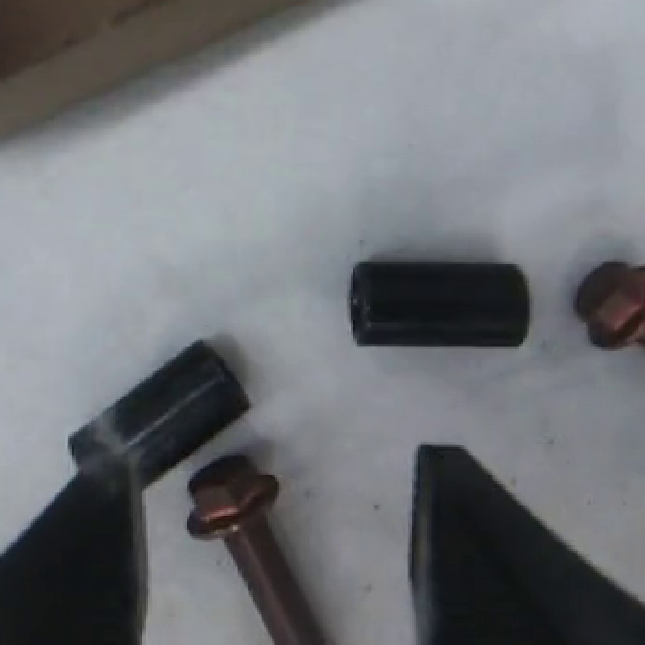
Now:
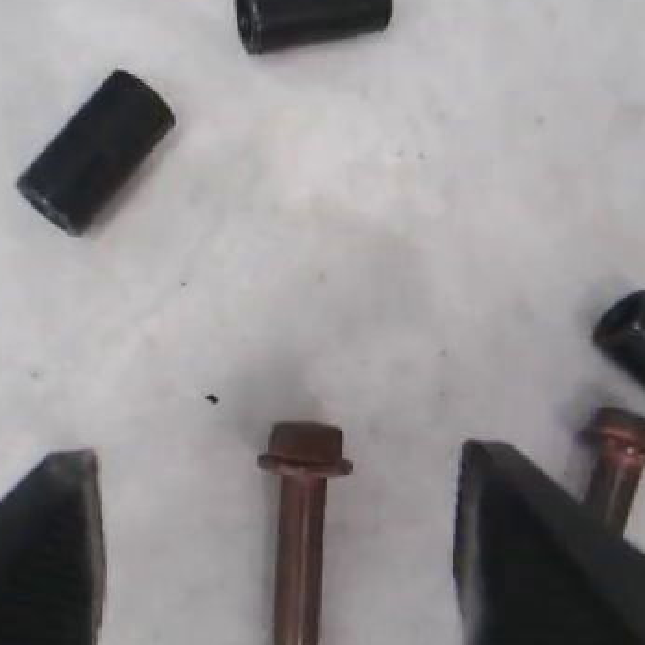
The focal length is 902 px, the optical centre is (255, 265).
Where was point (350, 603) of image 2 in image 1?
out of view
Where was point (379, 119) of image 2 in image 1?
[478, 428]
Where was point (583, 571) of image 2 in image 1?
on the gripper
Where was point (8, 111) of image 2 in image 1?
[86, 339]
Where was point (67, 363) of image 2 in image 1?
hidden
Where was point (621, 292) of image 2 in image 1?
out of view
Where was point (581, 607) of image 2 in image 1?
on the gripper
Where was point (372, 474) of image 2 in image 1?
out of view
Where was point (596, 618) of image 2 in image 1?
on the gripper
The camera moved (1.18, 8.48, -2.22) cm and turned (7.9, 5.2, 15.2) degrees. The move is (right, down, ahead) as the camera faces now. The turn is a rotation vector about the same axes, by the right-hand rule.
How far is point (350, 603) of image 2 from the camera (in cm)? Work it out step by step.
Match in image 1: out of view, so can't triangulate
Estimated depth: about 19.8 cm
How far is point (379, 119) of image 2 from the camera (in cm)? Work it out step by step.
Match in image 1: (478, 428)
Lens distortion: small
Corrected for the turn = (478, 428) rotated by (-7.9, -5.2, -15.2) degrees = (451, 499)
Parallax in y = 499 - 119 = 380 px
Pixels from centre = 499 - 265 = 234 px
Depth = (focal length * move down - pixels from centre * move ahead) / parallax = (902 * 8.48 - 234 * (-2.22)) / 380 = (7648.96 - (-519.48)) / 380 = 8168.44 / 380 = 21.5 cm
